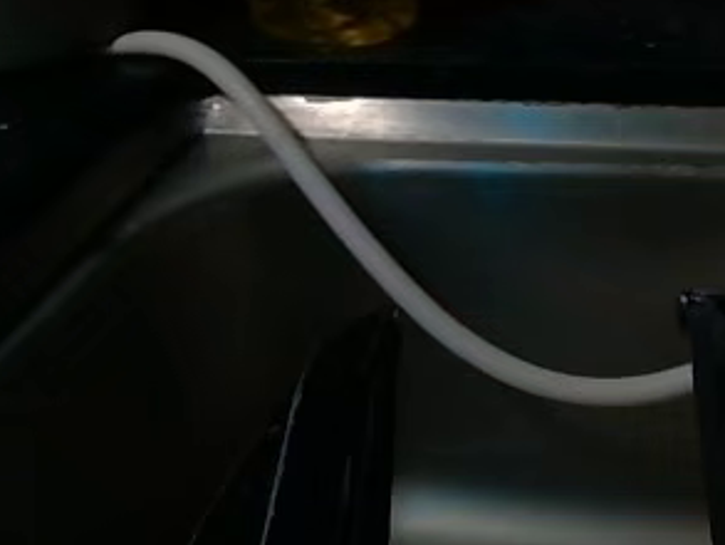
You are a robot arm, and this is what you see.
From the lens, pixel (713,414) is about 10.0 cm away.
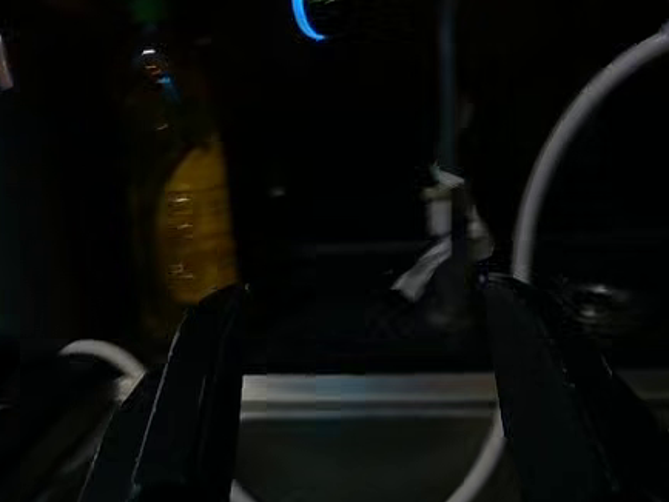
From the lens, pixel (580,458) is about 7.2 cm away.
